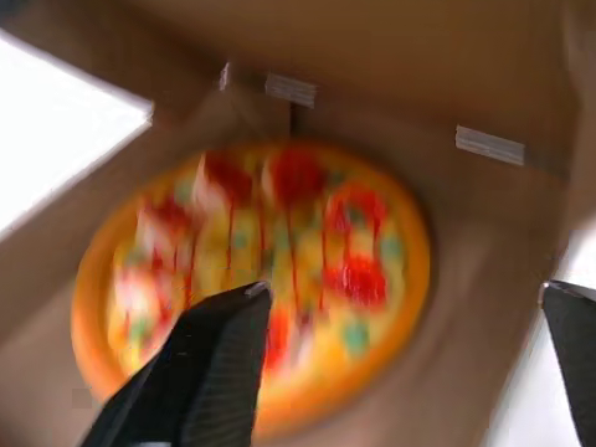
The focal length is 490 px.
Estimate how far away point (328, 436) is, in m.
0.209
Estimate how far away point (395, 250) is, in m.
0.217
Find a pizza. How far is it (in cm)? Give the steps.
Position in the image: (293, 215)
Opposite edges: (131, 221), (407, 336)
Apparent span = √((407 - 131)² + (336 - 221)²) = 299 px
Actual span ≈ 14.3 cm
Depth = focal length × actual span / apparent span = 490 × 14.3 / 299 = 23.4 cm
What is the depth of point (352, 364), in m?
0.201
